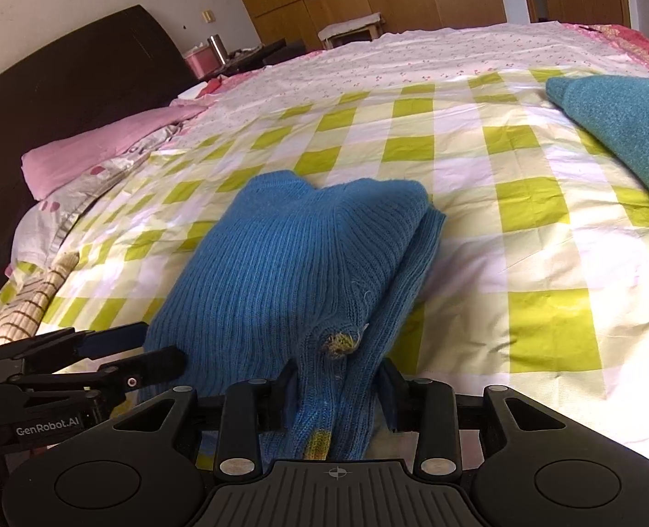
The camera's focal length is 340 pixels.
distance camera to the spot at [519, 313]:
179mm
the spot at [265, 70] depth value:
1204mm
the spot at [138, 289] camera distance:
360mm
